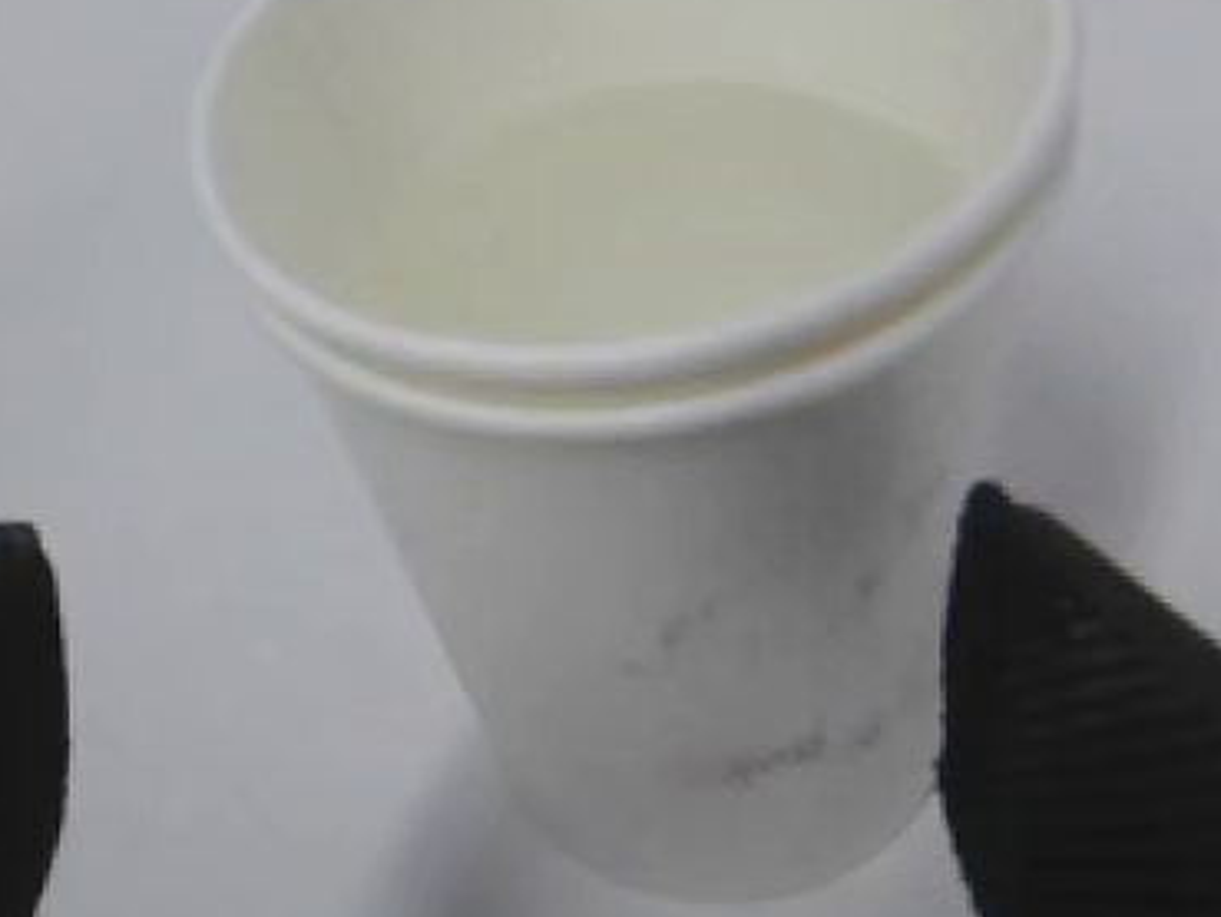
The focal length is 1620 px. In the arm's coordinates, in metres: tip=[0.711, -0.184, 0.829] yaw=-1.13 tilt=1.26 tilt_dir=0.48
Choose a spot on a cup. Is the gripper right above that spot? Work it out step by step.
Cup: pixel (676, 528)
Going straight down, the gripper lands at: (501, 602)
Gap right in the picture ≈ 0.013 m
Gap up in the picture ≈ 0.003 m
Picture right, in the arm's axes = (cos(yaw), sin(yaw)) = (cos(-1.13), sin(-1.13)) = (0.427, -0.904)
Picture up, in the arm's axes = (-sin(yaw), cos(yaw)) = (0.904, 0.427)
Move = gap right × picture right + gap up × picture up = 0.013 × (0.427, -0.904) + 0.003 × (0.904, 0.427) = (0.008, -0.010) m
Goal = tip + move = (0.711, -0.184) + (0.008, -0.010) = (0.719, -0.194) m
Distance to move = √(0.008² + (-0.010)²) = 0.013 m
Lined up (within 0.02 m)? 0.013 < 0.02, so yes
